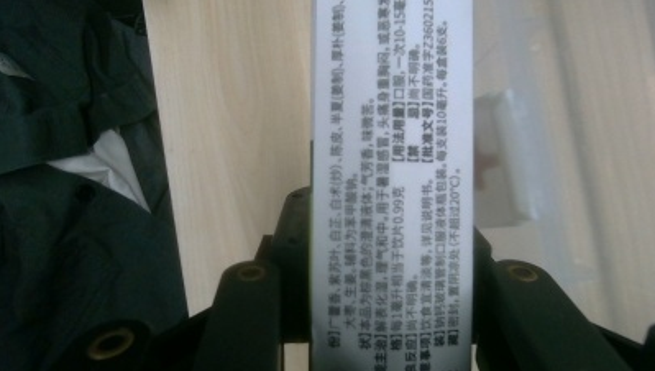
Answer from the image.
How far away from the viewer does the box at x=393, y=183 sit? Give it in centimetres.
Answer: 6.8 centimetres.
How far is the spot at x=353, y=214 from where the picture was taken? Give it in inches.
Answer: 2.7 inches.
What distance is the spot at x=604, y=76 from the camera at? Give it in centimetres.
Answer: 26.0 centimetres.
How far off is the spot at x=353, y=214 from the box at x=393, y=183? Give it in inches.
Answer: 0.4 inches.
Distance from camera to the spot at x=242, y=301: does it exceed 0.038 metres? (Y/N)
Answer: Y.
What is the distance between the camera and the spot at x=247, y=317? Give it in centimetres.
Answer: 5.9 centimetres.
